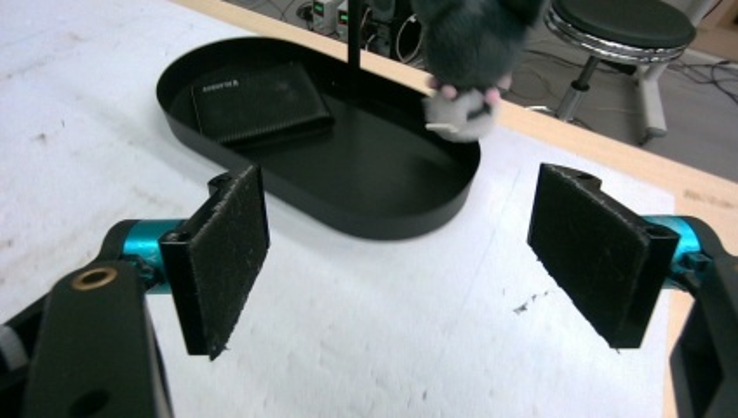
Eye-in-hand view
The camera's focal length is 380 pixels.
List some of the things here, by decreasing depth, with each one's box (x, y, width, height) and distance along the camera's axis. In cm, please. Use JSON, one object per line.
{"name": "black round stool", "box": [545, 0, 151, 141], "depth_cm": 79.0}
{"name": "black wallet", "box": [191, 63, 141, 83], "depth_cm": 33.6}
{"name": "black oval tray", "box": [157, 38, 323, 202], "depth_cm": 31.5}

